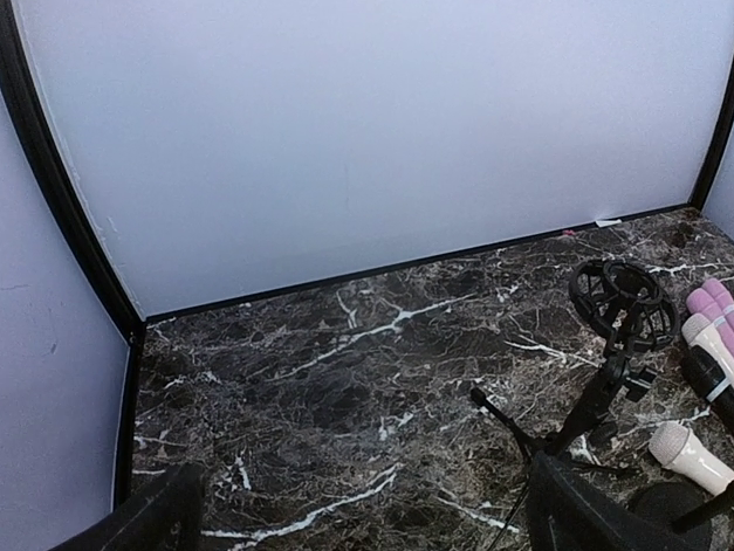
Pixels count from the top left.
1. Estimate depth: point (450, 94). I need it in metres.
0.463 metres
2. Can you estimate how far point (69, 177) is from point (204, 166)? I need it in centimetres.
17.7 centimetres
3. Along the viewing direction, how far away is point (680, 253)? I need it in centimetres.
58.0 centimetres
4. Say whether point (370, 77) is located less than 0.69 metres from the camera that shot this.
yes
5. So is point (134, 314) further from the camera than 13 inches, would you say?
yes
